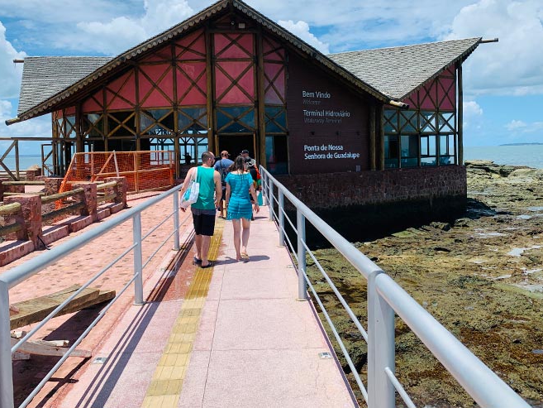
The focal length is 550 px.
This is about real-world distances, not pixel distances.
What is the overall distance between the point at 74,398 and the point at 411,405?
9.43 feet

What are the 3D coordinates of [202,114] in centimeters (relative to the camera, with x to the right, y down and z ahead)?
(-284, -365, 2263)

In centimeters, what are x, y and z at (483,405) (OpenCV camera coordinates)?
(58, 55, 152)

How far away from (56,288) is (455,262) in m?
12.9

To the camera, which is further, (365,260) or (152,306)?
(152,306)

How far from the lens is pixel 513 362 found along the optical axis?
890 centimetres

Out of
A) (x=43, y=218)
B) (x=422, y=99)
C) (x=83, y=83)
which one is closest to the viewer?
(x=43, y=218)

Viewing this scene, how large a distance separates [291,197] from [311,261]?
923 cm

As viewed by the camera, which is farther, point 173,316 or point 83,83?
point 83,83

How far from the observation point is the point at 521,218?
27647 millimetres

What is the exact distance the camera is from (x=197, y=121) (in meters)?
22.7

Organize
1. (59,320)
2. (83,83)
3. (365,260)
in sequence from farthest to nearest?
1. (83,83)
2. (59,320)
3. (365,260)

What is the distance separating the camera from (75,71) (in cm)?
3136

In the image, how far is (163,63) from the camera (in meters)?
22.5

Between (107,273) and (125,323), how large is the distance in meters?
4.29

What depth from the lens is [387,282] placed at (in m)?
2.55

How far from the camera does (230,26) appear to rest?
2229cm

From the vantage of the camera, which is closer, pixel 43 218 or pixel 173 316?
pixel 173 316

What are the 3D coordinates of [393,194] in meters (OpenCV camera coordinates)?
(5.71, -0.46, 25.96)

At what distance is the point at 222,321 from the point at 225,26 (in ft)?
60.7

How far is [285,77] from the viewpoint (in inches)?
916

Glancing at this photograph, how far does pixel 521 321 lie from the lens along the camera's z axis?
11.1m

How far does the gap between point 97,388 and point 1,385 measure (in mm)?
1550
